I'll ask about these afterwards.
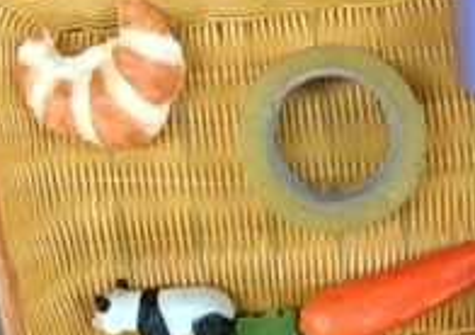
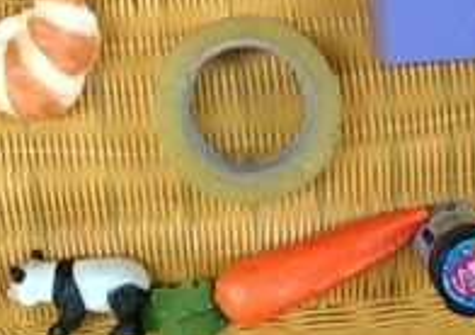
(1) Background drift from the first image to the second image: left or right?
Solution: left
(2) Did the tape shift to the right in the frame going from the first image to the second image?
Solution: no
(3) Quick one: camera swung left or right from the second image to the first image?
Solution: left
